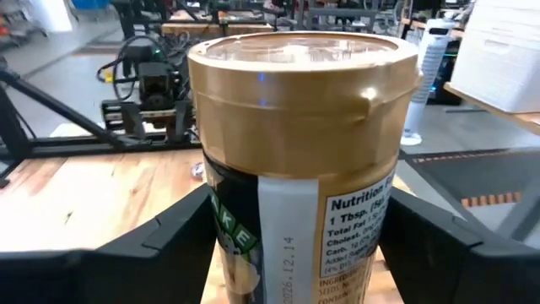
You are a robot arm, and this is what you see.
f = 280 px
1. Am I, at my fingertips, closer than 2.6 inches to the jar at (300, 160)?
Yep
